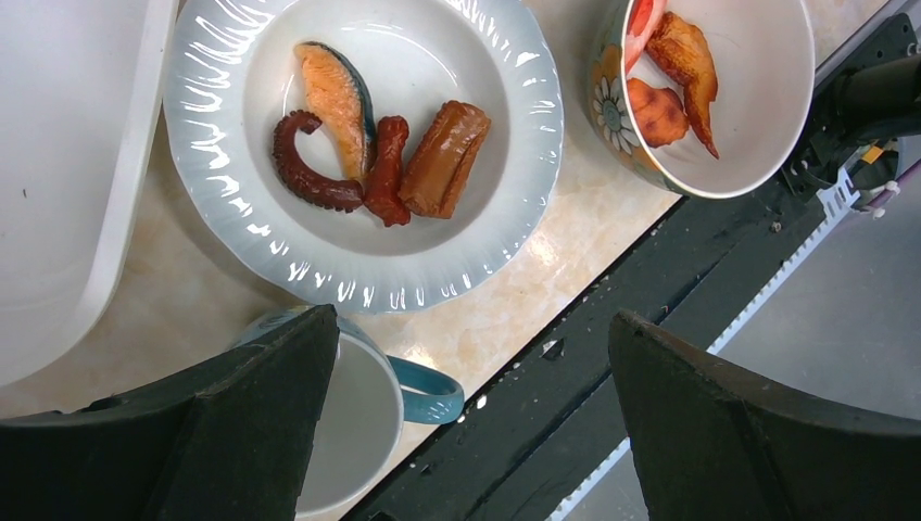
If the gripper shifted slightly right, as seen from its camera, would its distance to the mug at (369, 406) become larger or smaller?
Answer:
larger
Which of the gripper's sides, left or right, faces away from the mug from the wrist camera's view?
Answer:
right
